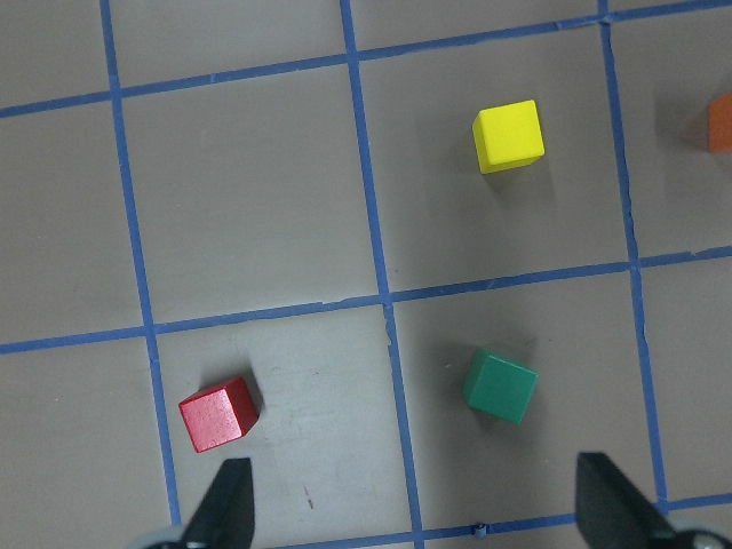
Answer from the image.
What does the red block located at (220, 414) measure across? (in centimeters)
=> 6.3 cm.
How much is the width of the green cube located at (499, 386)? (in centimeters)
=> 5.7 cm.
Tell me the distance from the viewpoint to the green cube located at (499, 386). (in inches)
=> 18.3 in.
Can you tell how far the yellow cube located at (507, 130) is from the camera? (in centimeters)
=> 46.2 cm.
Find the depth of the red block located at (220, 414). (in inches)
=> 18.9 in.
